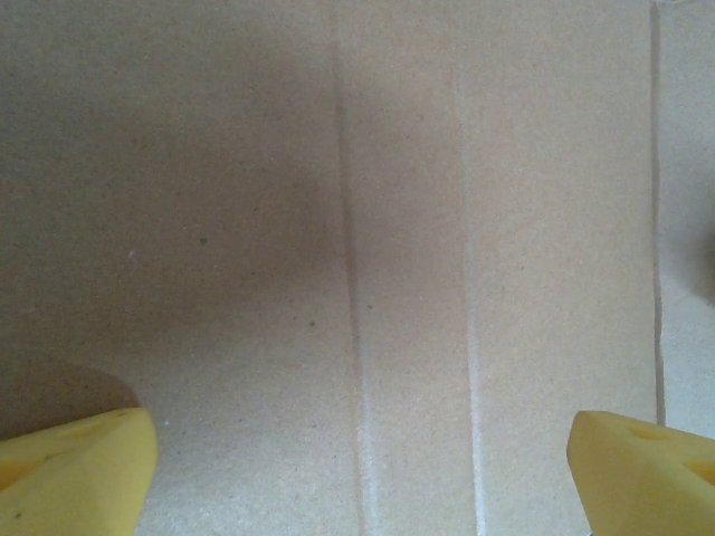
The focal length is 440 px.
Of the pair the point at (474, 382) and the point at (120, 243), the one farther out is the point at (474, 382).
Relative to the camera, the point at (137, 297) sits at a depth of 9.6 centimeters.
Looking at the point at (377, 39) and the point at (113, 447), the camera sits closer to the point at (113, 447).
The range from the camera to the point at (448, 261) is 15.4 centimeters.
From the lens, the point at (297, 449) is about 12.0 centimeters away.
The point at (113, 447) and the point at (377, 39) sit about 12.6 centimeters from each other.
